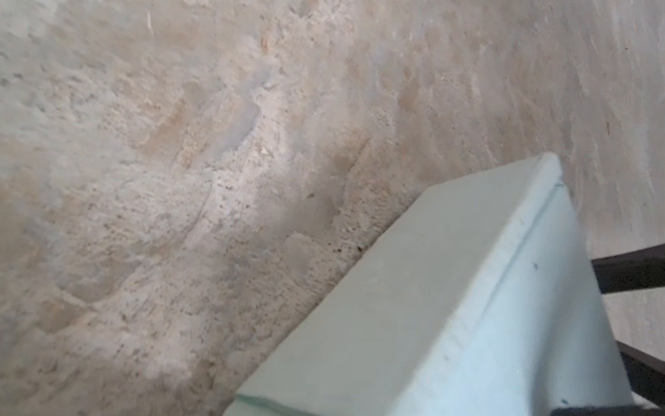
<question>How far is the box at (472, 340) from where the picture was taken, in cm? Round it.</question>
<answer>Seen from the camera, the box at (472, 340) lies at a depth of 10 cm.</answer>
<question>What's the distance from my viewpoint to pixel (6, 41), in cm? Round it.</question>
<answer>The estimated depth of pixel (6, 41) from the camera is 7 cm.</answer>
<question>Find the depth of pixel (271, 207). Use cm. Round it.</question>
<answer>In this image, the depth of pixel (271, 207) is roughly 12 cm.</answer>
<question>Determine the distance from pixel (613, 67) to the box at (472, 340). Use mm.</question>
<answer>Going straight from pixel (613, 67) to the box at (472, 340) covers 333 mm.</answer>
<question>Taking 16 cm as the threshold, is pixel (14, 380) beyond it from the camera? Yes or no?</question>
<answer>no</answer>
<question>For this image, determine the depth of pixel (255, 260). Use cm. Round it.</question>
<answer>Measured from the camera, pixel (255, 260) is 11 cm away.</answer>
